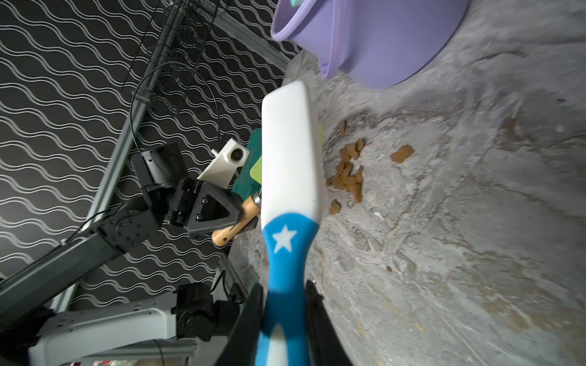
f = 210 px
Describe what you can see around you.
My dark gripper fingers are at the bottom, with a long white and blue object with a star on it in front of the camera. Beyond it is a gray, marbled surface with some small brown pieces scattered on it and a purple container at the top. On the left, another robot arm is near an object with a wooden handle, in front of a dark backdrop with wavy lines.
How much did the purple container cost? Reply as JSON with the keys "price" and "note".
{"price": null, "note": "I can't tell the price of the purple container from a photo."}
pixel 218,256 further from lens than the point seen at 290,152
True or false?
True.
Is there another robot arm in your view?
Yes, on the left.
